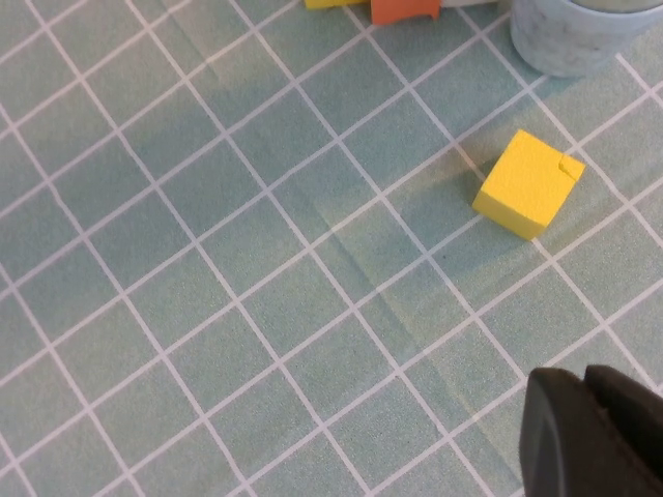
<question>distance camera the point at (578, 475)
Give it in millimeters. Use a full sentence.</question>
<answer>The point at (578, 475) lies at roughly 80 millimeters from the camera.</answer>
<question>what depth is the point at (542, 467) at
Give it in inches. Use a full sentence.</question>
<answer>From where the picture was taken, the point at (542, 467) is about 4.1 inches away.</answer>
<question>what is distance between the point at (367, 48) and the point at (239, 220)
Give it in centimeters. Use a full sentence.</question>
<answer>The segment joining the point at (367, 48) and the point at (239, 220) has a length of 12.0 centimeters.</answer>
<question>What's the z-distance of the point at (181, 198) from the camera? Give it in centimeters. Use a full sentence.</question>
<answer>The distance from the camera to the point at (181, 198) is 35.1 centimeters.</answer>
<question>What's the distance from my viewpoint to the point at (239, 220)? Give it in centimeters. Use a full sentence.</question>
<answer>Looking through the camera, the point at (239, 220) is about 34.5 centimeters away.</answer>
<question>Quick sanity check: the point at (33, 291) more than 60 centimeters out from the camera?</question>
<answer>No.</answer>
